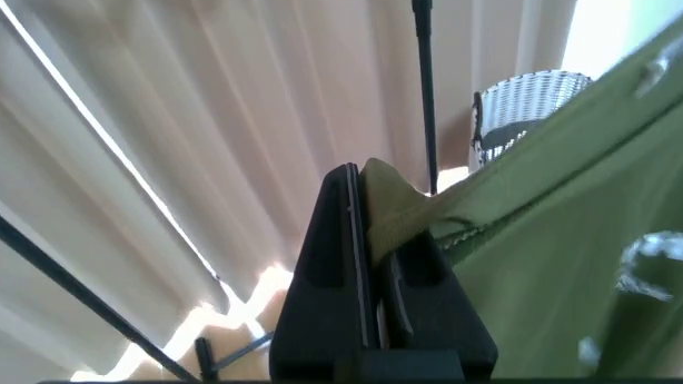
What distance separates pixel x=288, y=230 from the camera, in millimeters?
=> 1099 mm
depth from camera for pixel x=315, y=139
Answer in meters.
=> 0.966 m
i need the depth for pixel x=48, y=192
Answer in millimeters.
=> 719 mm
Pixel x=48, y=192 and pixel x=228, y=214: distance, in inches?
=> 15.4 in
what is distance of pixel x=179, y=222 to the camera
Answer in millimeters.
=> 897 mm
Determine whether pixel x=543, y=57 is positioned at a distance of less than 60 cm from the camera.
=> no
